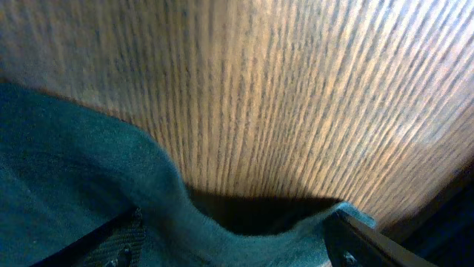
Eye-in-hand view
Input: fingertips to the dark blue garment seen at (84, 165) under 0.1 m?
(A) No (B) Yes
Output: B
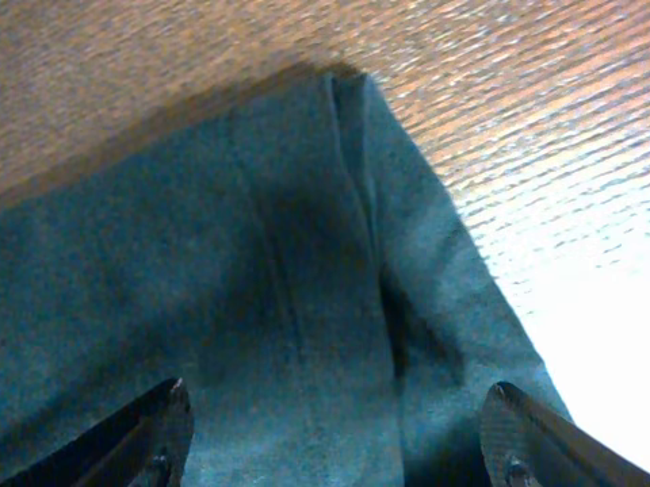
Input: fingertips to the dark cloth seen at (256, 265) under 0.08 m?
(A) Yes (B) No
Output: A
